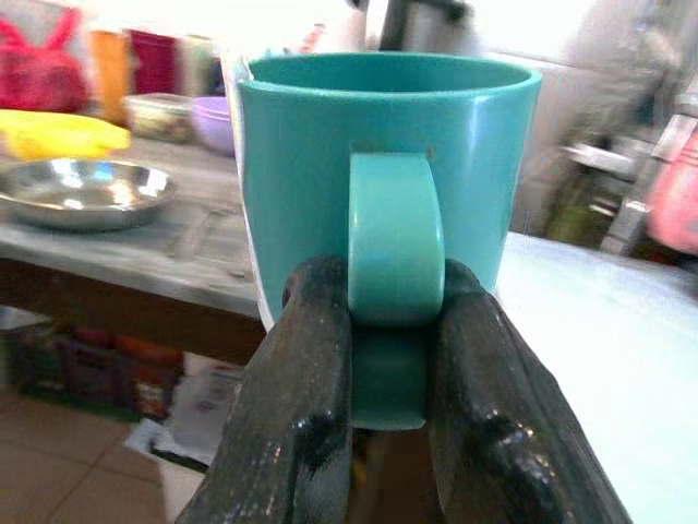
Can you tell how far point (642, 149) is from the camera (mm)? 641 mm
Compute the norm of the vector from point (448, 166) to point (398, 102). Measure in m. 0.018 m
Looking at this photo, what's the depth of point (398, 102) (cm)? 8.4 cm
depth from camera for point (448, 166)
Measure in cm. 9.3 cm
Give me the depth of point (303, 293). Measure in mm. 77 mm
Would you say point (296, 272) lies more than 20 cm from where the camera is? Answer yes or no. no
